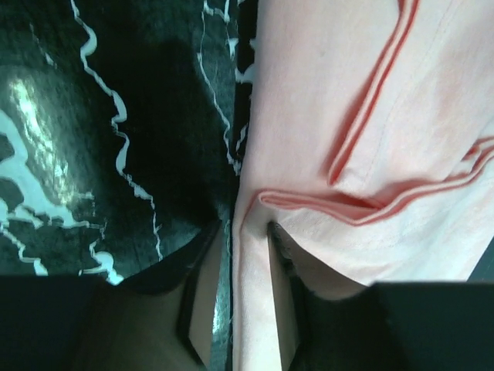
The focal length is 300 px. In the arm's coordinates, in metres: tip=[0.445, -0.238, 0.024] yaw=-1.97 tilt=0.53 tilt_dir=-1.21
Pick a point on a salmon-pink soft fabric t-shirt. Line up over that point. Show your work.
Salmon-pink soft fabric t-shirt: pixel (369, 162)
Where the gripper would land: (244, 227)
Gap right in the picture ≈ 0.067 m
Gap up in the picture ≈ 0.027 m
Picture right, in the arm's axes = (cos(yaw), sin(yaw)) = (cos(-1.97), sin(-1.97)) = (-0.389, -0.921)
Picture up, in the arm's axes = (-sin(yaw), cos(yaw)) = (0.921, -0.389)
Move = gap right × picture right + gap up × picture up = 0.067 × (-0.389, -0.921) + 0.027 × (0.921, -0.389) = (-0.001, -0.072) m
Goal = tip + move = (0.445, -0.238) + (-0.001, -0.072) = (0.444, -0.310) m
Distance to move = √((-0.001)² + (-0.072)²) = 0.072 m
Lined up before moving (within 0.02 m)? 0.072 ≥ 0.02, so no
